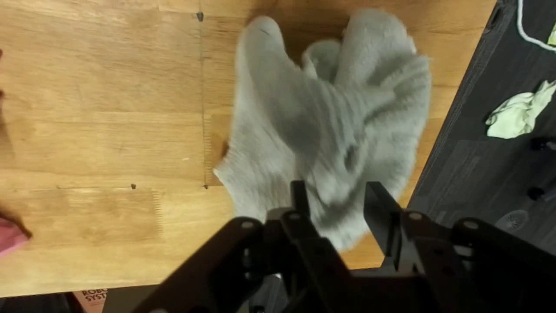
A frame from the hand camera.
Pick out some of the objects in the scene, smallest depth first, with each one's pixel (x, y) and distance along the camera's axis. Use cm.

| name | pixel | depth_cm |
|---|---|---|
| pink cloth | [11, 237] | 29.5 |
| pale green cloth | [516, 116] | 116.9 |

